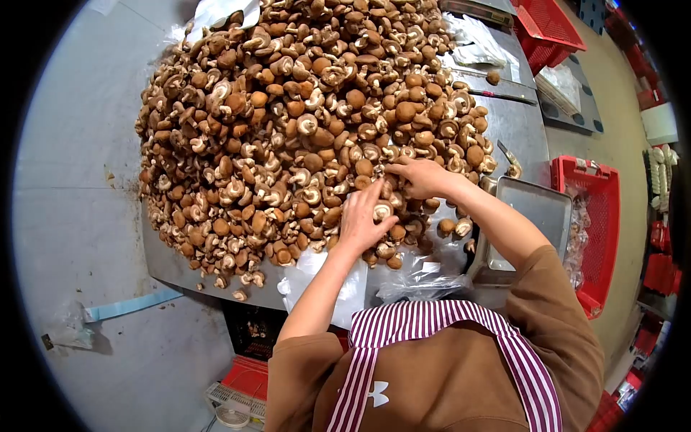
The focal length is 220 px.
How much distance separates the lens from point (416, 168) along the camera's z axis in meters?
0.43

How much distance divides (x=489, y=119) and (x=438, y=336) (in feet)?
2.10

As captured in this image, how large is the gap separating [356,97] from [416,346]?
1.805ft

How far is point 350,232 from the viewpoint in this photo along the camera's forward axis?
0.45 meters

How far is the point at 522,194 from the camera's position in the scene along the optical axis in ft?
1.49

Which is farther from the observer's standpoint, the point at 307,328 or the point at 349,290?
the point at 349,290

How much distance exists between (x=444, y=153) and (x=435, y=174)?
0.563 feet

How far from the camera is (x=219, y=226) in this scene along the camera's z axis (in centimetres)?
54.9

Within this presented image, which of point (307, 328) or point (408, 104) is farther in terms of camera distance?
point (408, 104)

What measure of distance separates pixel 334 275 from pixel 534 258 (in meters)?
0.38

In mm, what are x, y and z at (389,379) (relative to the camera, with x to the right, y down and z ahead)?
(48, 201, 214)

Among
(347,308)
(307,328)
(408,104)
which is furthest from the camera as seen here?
(347,308)

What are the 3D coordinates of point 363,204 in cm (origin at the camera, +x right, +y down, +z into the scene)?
(2.7, -2.4, 46.5)

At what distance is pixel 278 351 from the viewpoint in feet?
1.04

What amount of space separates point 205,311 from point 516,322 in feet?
5.59

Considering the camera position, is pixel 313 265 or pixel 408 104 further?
pixel 313 265

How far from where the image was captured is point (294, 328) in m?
0.35

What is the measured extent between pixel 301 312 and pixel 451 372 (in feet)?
0.91

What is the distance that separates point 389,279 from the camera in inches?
24.21

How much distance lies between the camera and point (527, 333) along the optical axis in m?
0.20

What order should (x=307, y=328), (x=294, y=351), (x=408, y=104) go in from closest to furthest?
(x=294, y=351) < (x=307, y=328) < (x=408, y=104)

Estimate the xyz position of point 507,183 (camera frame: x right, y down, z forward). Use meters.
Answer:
(0.430, -0.089, 0.491)

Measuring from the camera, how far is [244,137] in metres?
0.49
